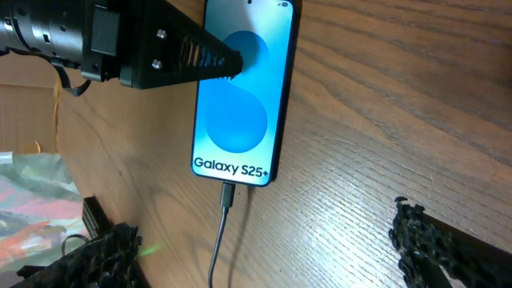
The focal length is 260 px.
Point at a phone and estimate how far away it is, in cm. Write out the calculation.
Location: (241, 102)
Endpoints: (198, 86), (287, 94)
Size in pixels = √((287 − 198)² + (94 − 86)²) = 89 px
Physical size ≈ 8.0 cm
Depth = focal length × physical size / size in pixels = 260 × 8.0 / 89 = 23.4 cm
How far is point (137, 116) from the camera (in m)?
0.413
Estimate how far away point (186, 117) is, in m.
0.321
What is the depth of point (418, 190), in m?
0.159
